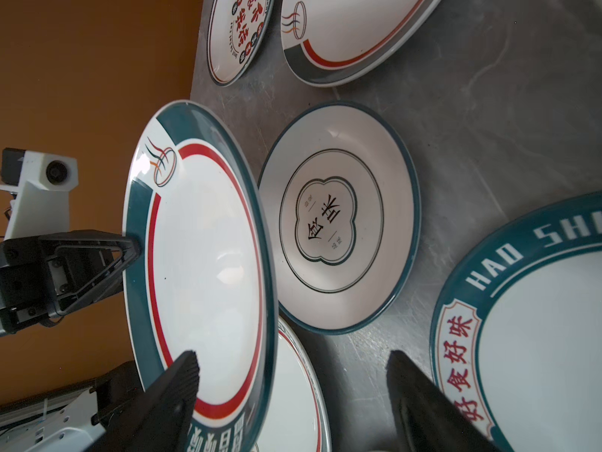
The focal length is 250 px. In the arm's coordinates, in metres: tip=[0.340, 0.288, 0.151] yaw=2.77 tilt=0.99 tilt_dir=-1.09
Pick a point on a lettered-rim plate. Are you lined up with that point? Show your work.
Lettered-rim plate: pixel (589, 229)
Where the gripper would land if lowered straight down: (431, 306)
Offset right in the image: about 0.079 m
Offset up in the image: about 0.047 m
Image right, in the arm's axes = (cos(yaw), sin(yaw)) = (cos(2.77), sin(2.77)) = (-0.932, 0.363)
Image up, in the arm's axes = (-sin(yaw), cos(yaw)) = (-0.363, -0.932)
Move = offset right * image right + offset up * image up = 0.079 * (-0.932, 0.363) + 0.047 * (-0.363, -0.932) = (-0.091, -0.015) m
Target = tip + move = (0.340, 0.288) + (-0.091, -0.015) = (0.249, 0.273) m
Distance to move = sqrt((-0.091)^2 + (-0.015)^2) = 0.092 m
Lined up (within 0.02 m)? 0.092 >= 0.02, so no
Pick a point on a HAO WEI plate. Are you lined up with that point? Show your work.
HAO WEI plate: pixel (546, 333)
Where the gripper would land if lowered straight down: (431, 306)
Offset right in the image: about 0.059 m
Offset up in the image: about -0.004 m
Image right, in the arm's axes = (cos(yaw), sin(yaw)) = (cos(2.77), sin(2.77)) = (-0.932, 0.363)
Image up, in the arm's axes = (-sin(yaw), cos(yaw)) = (-0.363, -0.932)
Move = offset right * image right + offset up * image up = 0.059 * (-0.932, 0.363) + (-0.004) * (-0.363, -0.932) = (-0.054, 0.025) m
Target = tip + move = (0.340, 0.288) + (-0.054, 0.025) = (0.286, 0.313) m
Distance to move = sqrt((-0.054)^2 + 0.025^2) = 0.060 m
Lined up (within 0.02 m)? 0.060 >= 0.02, so no
